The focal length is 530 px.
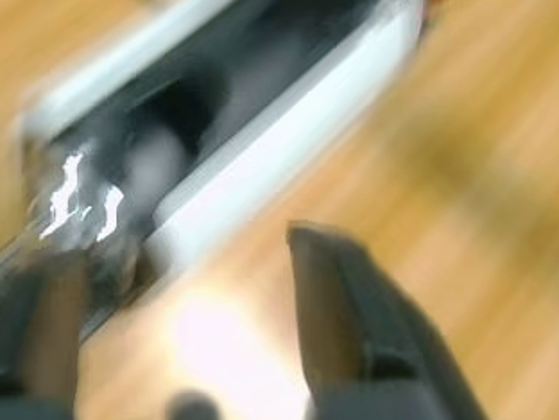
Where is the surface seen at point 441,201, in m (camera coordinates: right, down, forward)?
(0.150, -0.005, 0.547)

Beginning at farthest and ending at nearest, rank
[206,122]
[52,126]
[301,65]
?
[301,65] → [206,122] → [52,126]

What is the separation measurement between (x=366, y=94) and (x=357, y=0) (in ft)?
0.146

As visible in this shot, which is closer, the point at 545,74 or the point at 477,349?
the point at 477,349

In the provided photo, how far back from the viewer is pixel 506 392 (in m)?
0.504

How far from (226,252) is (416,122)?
247 millimetres

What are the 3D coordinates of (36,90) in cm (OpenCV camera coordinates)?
(-18.7, -9.4, 40.3)

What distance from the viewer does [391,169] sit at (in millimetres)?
534

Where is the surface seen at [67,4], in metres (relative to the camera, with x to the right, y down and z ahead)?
(-0.174, -0.169, 0.438)

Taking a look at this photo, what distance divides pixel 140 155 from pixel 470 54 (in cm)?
51.2

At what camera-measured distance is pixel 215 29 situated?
22.8cm

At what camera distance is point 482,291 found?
0.531m

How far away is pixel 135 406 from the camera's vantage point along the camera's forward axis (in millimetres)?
359

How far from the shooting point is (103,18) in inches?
17.67

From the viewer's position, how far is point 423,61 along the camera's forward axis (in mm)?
598

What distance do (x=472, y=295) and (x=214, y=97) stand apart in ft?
1.263

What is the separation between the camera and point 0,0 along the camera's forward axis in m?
0.413

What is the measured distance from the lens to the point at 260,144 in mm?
228

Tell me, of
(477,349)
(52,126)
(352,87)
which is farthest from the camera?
(477,349)

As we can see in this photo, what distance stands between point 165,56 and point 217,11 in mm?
33

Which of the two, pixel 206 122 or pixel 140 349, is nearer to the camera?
pixel 206 122

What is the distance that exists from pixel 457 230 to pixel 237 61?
373 millimetres
